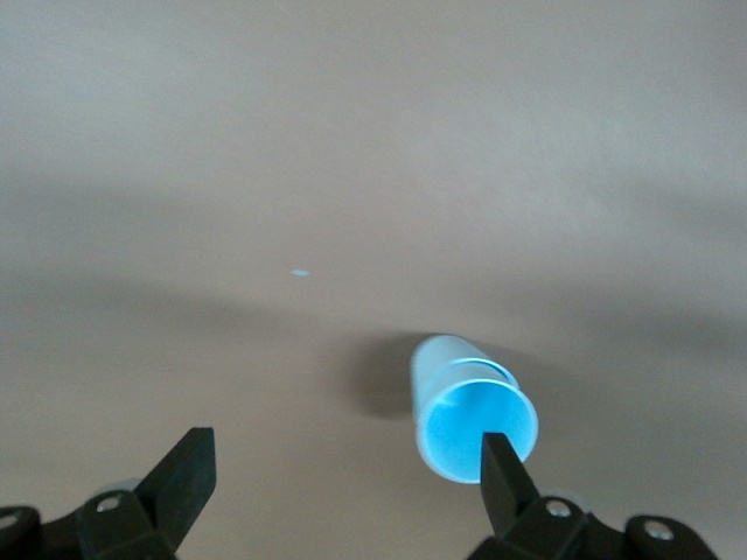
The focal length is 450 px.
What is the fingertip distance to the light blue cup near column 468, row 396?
~0.235 metres

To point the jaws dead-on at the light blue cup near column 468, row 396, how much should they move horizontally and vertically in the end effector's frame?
right by 0.087 metres, down by 0.050 metres

